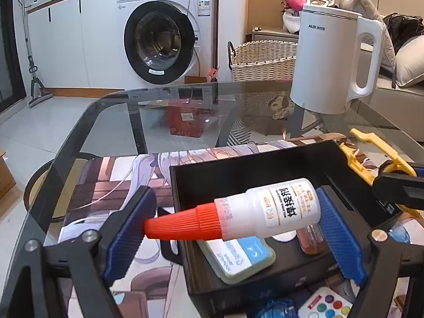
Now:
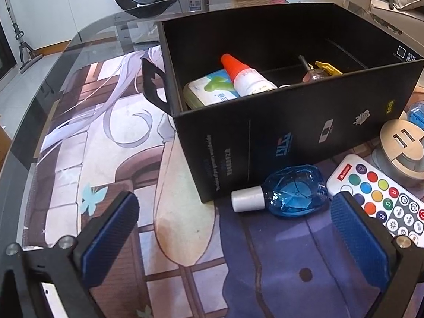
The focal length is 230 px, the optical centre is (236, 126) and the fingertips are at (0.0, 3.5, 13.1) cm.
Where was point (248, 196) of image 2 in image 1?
out of view
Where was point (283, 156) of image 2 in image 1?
[265, 297]
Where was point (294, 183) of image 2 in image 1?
[272, 312]
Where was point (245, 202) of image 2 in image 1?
out of view
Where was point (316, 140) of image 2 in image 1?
[294, 284]
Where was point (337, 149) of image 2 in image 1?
[314, 281]
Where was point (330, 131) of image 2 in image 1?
[304, 280]
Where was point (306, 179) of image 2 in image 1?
[281, 310]
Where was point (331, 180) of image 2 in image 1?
[302, 308]
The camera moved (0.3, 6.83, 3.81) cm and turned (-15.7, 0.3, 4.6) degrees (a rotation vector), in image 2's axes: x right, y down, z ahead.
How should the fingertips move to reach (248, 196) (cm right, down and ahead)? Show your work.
In image 1: out of view, so can't triangulate
Estimated depth ≈ 12.4 cm
Right of the camera ≈ 0.7 cm
Down from the camera ≈ 4.0 cm
From the fingertips = (right, down, depth) − fingertips = (0.7, 4.0, 12.4) − (0.0, 3.5, 13.1) = (0.7, 0.5, -0.7) cm
Between the fingers? yes
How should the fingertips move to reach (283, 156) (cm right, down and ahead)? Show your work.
In image 1: (265, 297)
Lens distortion: too large to triangulate
Estimated depth ≈ 12.9 cm
Right of the camera = (x − centre x) × depth / focal length = (283 − 236) × 12.9 / 230 = 2.6 cm
Down from the camera = (y − centre y) × depth / focal length = (156 − 126) × 12.9 / 230 = 1.7 cm
From the fingertips = (right, down, depth) − fingertips = (2.6, 1.7, 12.9) − (0.0, 3.5, 13.1) = (2.6, -1.8, -0.2) cm
Between the fingers? maybe
